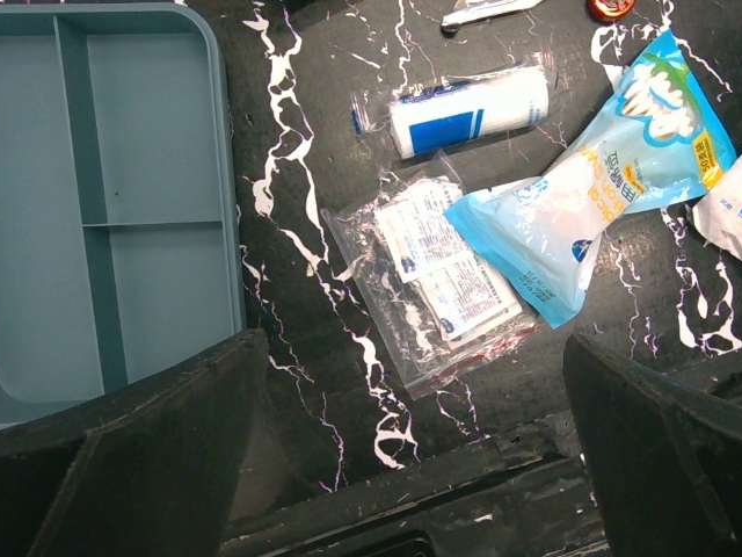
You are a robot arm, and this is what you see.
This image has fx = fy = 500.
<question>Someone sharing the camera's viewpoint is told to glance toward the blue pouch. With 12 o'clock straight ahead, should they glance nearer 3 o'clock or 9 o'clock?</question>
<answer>3 o'clock</answer>
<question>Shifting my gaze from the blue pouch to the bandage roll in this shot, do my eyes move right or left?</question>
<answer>left</answer>
